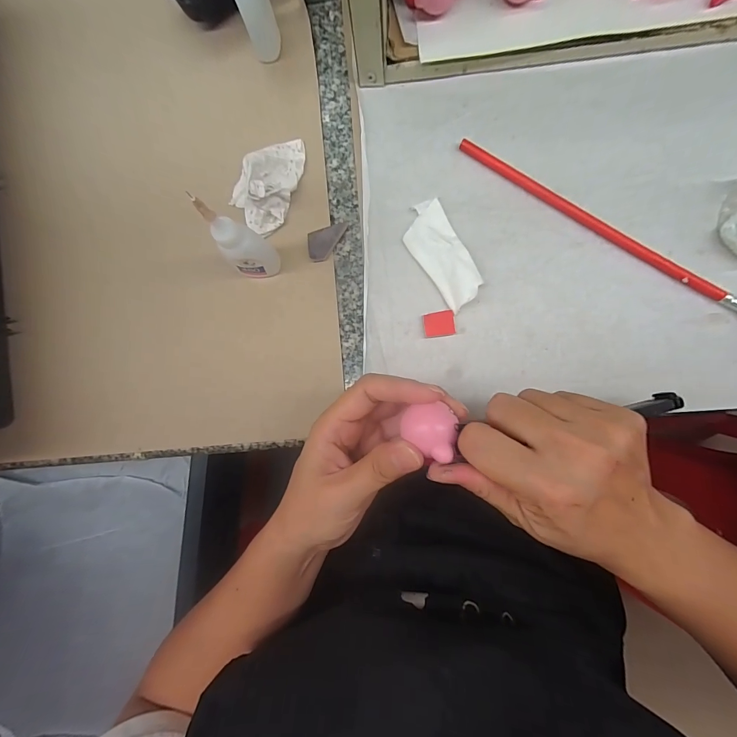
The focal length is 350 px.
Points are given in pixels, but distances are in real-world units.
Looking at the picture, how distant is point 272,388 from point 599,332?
41.3 centimetres

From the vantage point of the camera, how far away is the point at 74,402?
1.025 feet

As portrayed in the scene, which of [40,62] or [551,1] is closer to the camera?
[551,1]

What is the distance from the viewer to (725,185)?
0.809 ft

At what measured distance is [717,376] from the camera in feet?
0.789

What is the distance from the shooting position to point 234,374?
47.1 cm

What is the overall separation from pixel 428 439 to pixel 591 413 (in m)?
0.076

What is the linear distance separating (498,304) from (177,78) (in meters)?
0.407

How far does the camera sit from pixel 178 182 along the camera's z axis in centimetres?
36.2

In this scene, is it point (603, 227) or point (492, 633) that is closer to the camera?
point (492, 633)

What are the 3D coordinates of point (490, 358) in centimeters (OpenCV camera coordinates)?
(9.0, -0.8, 25.6)

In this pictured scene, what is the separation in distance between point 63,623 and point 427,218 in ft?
2.480

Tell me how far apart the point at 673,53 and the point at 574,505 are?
343 mm

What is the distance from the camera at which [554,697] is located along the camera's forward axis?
18.3cm

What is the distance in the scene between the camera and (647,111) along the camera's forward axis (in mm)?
261

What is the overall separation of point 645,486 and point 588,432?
0.147 ft

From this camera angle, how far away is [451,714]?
0.175 meters

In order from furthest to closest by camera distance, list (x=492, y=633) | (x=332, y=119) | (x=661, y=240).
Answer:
(x=332, y=119), (x=661, y=240), (x=492, y=633)

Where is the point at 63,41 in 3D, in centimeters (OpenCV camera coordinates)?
(-29.7, -31.8, 33.9)

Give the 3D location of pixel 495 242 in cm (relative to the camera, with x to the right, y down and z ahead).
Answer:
(9.6, -9.5, 26.3)

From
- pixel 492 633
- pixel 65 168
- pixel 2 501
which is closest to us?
pixel 492 633

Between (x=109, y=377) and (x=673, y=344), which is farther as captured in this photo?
(x=109, y=377)

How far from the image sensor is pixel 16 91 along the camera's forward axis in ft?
1.023
